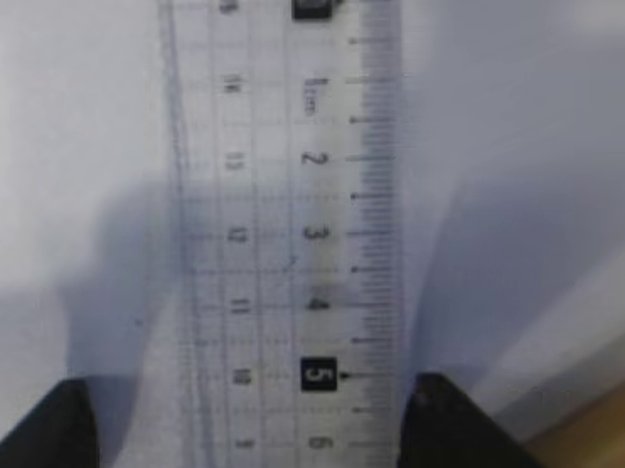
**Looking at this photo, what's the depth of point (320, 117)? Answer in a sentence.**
Seen from the camera, point (320, 117) lies at a depth of 10.9 centimeters.

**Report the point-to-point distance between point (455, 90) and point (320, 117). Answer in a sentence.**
The direct distance between point (455, 90) and point (320, 117) works out to 1.8 centimeters.

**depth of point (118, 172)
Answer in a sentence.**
Along the camera's viewing axis, point (118, 172) is 11.0 centimeters out.

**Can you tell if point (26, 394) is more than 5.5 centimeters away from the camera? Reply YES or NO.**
YES

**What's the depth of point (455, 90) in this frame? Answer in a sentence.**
Looking through the camera, point (455, 90) is about 11.2 centimeters away.

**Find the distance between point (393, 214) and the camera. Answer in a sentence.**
Point (393, 214) lies at roughly 11.5 centimeters from the camera.

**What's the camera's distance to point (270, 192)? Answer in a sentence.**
The distance from the camera to point (270, 192) is 11.2 centimeters.

